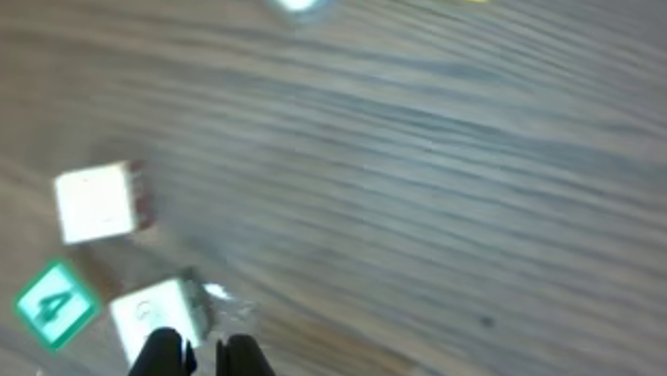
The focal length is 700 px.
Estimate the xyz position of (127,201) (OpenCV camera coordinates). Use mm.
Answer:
(-87, 6, 285)

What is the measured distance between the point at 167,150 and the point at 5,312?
108 mm

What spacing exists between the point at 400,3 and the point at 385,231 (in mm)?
104

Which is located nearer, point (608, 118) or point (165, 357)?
point (165, 357)

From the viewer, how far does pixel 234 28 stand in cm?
31.8

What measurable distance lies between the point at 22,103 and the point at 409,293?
0.20 meters

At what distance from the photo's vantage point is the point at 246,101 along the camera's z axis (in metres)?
0.32

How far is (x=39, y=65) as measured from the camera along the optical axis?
1.033 ft

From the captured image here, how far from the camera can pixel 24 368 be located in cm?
31.2

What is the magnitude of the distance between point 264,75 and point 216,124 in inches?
1.24

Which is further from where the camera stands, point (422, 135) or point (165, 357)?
point (422, 135)

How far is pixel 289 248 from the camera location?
12.43 inches

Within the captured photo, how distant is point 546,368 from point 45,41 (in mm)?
268

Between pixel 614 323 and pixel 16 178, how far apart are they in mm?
272

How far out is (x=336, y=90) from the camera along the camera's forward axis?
31.8cm

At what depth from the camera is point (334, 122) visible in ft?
1.04

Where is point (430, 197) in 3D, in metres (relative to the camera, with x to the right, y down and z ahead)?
(0.041, 0.003, 0.318)

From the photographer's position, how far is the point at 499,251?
1.042ft

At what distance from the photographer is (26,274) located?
31.3 centimetres

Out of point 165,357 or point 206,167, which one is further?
point 206,167

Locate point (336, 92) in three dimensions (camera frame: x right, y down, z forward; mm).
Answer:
(1, -44, 318)
